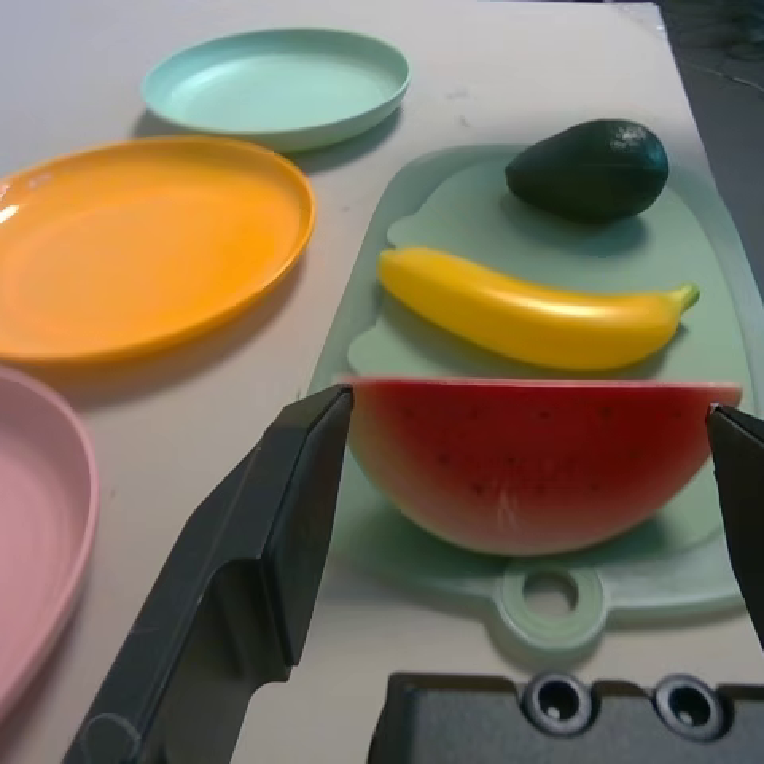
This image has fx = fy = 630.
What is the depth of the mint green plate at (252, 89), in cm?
46.6
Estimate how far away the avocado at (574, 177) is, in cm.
36.8
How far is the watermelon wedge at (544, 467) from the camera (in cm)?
20.8
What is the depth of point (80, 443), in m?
0.24
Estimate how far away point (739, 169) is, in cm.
208.9
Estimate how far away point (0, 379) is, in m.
0.26
